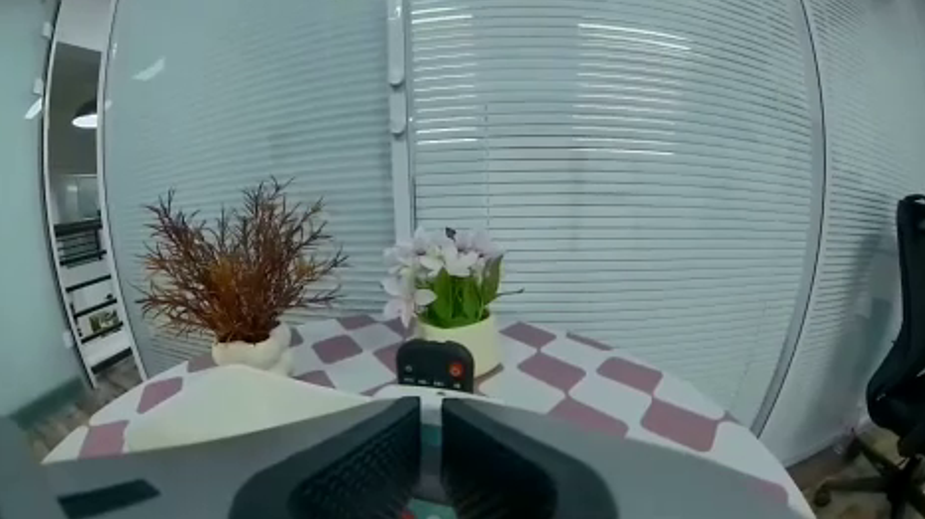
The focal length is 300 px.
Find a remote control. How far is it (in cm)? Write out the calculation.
Pixel: (434, 367)
Edge pixels: (397, 359), (474, 368)
Span in the image = sqrt((474 - 397)^2 + (368 - 359)^2) = 78 px
Actual span: about 4.5 cm
Distance = focal length * actual span / span in the image = 300 * 4.5 / 78 = 17.3 cm
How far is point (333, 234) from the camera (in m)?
0.669
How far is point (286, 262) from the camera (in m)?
0.355
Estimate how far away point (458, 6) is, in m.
0.540
